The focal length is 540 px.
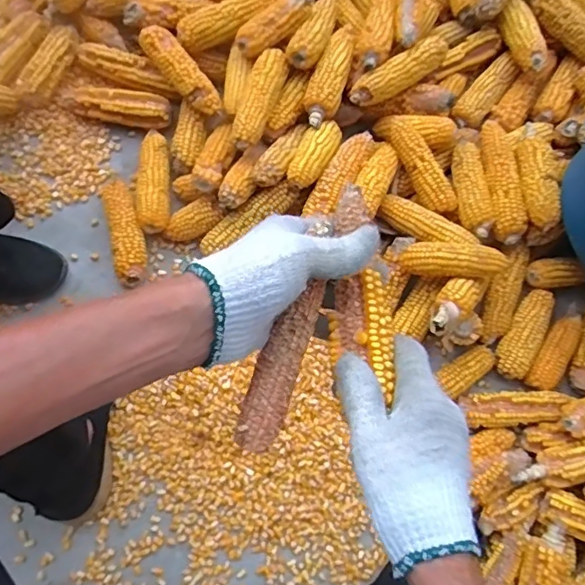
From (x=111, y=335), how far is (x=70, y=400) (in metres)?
0.041

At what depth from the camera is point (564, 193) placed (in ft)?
2.444

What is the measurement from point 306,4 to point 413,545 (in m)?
0.723

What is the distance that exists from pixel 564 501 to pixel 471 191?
423 mm

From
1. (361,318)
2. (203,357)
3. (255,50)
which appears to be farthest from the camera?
(255,50)

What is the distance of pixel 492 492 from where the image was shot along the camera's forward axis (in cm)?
69.6

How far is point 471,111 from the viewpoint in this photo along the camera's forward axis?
0.831 meters

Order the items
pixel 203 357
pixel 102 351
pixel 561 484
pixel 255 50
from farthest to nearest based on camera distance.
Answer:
1. pixel 255 50
2. pixel 561 484
3. pixel 203 357
4. pixel 102 351

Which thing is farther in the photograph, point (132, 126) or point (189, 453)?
point (132, 126)

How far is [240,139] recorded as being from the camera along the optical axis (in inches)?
28.76

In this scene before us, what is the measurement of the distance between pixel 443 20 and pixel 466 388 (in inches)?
23.69

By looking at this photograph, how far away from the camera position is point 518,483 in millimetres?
709

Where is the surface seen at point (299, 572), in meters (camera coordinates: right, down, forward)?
(0.009, 0.366, 0.708)

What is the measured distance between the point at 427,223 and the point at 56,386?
575 mm

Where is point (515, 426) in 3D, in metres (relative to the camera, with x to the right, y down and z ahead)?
(0.312, 0.187, 0.756)

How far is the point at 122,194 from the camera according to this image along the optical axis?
2.552ft

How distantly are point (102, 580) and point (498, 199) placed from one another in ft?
2.408

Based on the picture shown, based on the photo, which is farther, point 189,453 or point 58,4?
point 58,4

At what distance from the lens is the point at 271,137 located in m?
0.775

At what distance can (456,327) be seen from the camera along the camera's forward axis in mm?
727

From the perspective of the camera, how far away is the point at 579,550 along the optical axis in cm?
71.0

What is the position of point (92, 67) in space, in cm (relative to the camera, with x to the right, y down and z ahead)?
(-30.5, -34.3, 82.6)

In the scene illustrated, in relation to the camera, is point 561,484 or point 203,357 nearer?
point 203,357
